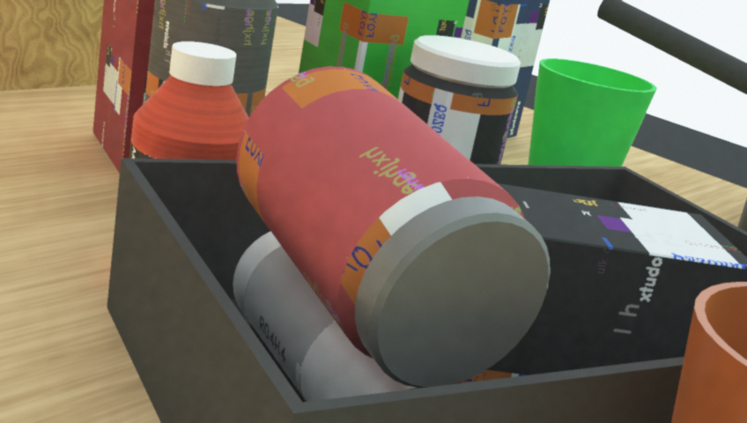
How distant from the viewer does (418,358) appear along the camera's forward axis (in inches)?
12.36

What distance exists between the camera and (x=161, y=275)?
36.6 cm

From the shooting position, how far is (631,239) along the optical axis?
425 mm

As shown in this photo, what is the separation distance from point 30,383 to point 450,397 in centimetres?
18.7

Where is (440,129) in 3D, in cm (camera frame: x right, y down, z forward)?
(3.8, -4.7, 53.7)

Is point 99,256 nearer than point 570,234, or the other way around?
point 570,234

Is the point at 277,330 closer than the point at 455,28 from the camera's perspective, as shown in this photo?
Yes

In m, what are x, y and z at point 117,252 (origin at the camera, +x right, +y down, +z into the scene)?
(-0.115, 0.018, 0.426)

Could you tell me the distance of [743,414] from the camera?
0.843 feet

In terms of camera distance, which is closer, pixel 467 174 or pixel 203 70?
pixel 467 174

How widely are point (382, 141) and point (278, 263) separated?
0.102 meters

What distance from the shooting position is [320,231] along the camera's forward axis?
0.323 m

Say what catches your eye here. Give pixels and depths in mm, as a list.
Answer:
- cup (586, 114): 676 mm

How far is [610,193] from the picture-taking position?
1.839 ft

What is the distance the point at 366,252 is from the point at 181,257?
0.257 ft

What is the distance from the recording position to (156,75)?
524 mm

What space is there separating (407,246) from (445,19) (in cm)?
33.9

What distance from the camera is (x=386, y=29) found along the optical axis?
583 millimetres
